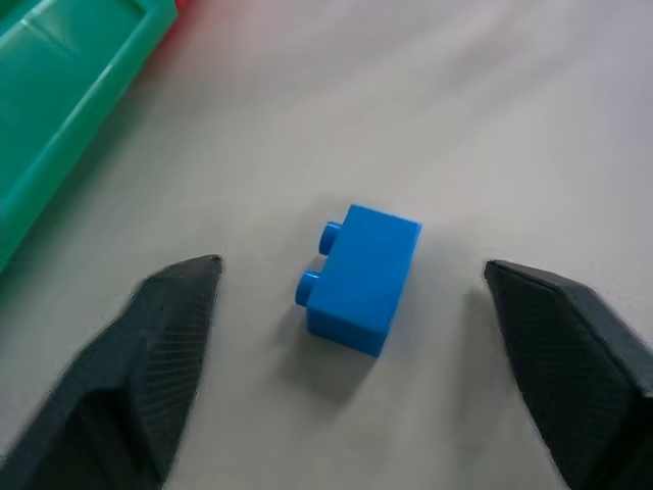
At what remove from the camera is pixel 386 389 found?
0.302 feet

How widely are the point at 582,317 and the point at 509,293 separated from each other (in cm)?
2.6

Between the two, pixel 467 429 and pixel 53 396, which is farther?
pixel 467 429

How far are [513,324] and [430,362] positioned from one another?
0.021m

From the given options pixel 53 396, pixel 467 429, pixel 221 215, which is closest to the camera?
pixel 53 396

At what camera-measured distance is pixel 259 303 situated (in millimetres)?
102

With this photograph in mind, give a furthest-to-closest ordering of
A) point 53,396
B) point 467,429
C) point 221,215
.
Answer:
point 221,215, point 467,429, point 53,396

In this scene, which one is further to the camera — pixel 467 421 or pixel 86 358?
pixel 467 421

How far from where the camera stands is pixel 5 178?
0.088 m

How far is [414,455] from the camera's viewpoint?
3.33 inches

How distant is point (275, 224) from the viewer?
11.3 centimetres

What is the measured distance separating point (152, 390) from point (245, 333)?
35mm

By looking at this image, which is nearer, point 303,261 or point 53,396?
point 53,396

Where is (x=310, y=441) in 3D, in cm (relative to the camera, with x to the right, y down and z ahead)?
(-0.3, 4.2, 8.7)

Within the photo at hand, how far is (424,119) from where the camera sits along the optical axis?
0.136 m

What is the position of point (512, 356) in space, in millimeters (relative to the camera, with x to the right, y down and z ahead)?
(42, 25, 90)

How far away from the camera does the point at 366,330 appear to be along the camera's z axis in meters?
0.085

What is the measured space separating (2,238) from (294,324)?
6.7cm

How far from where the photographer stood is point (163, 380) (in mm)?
67

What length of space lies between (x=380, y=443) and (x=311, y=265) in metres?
0.046

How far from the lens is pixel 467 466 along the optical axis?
0.270 feet

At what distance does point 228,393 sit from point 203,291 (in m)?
0.024

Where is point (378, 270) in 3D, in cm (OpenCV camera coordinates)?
(1.2, 0.5, 9.1)
